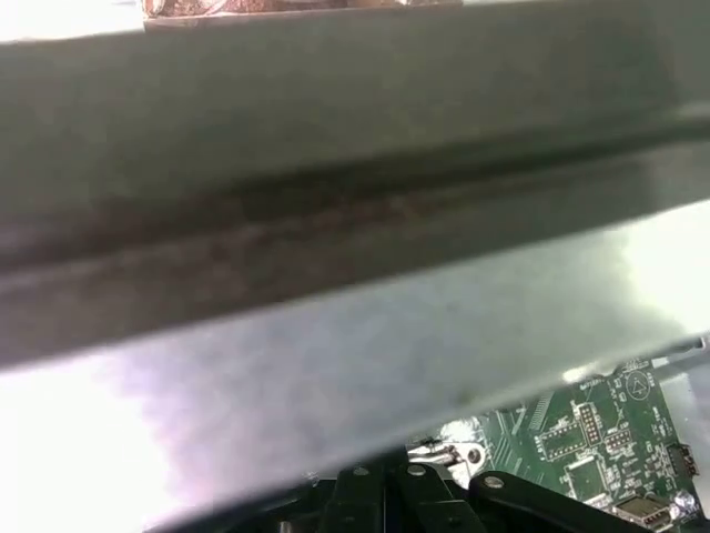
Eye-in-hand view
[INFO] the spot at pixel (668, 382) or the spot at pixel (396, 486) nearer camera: the spot at pixel (396, 486)
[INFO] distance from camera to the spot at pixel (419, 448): 0.17 m
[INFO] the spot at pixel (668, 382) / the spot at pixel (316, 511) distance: 0.20 m
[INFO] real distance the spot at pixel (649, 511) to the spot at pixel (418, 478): 0.13 m
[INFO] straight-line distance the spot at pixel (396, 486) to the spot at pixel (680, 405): 0.18 m
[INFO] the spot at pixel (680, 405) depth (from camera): 0.21 m
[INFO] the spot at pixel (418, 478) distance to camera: 0.11 m
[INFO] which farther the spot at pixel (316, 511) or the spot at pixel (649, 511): the spot at pixel (649, 511)
